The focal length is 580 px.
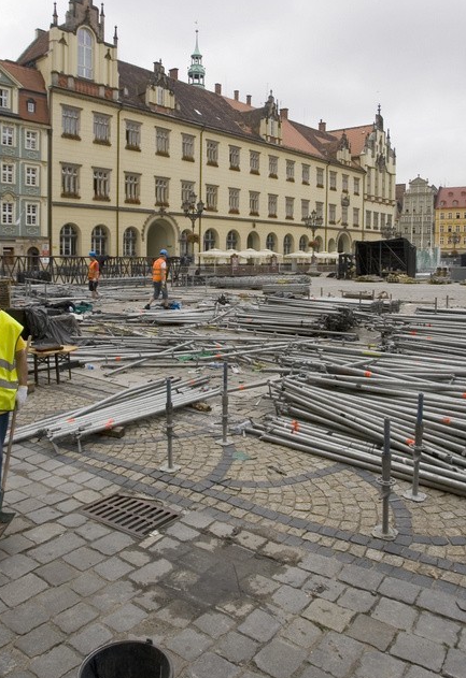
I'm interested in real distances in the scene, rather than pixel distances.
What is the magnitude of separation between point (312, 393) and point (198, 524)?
3.05m

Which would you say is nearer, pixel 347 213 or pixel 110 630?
pixel 110 630

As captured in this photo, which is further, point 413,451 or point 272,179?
point 272,179

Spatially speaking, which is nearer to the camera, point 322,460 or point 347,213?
point 322,460

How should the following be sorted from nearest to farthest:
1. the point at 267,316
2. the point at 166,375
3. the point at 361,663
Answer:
1. the point at 361,663
2. the point at 166,375
3. the point at 267,316

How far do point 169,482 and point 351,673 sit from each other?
9.31ft

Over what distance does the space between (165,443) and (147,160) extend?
4225 centimetres

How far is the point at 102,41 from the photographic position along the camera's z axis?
41.5 meters

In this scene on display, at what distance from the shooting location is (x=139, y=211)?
45.0m

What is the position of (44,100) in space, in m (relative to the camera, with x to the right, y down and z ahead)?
(-13.07, -16.59, 38.72)

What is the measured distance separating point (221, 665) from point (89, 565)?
138cm

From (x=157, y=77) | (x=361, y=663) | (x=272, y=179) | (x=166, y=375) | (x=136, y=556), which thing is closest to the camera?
(x=361, y=663)

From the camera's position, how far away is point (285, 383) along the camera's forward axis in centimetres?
805

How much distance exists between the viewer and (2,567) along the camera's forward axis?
4.21 meters

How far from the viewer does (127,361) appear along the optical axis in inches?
455

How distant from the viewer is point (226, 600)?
12.8 ft

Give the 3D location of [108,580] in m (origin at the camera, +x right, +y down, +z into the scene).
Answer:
(-0.87, 1.68, 4.09)

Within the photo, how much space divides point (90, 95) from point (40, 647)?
43.0 m

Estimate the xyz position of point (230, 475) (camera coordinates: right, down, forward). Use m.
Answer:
(-0.02, 1.39, 5.97)

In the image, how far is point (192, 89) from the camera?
55.1 metres

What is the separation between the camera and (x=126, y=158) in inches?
1734

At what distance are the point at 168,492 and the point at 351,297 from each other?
61.8 feet

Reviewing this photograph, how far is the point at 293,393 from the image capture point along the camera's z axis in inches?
306
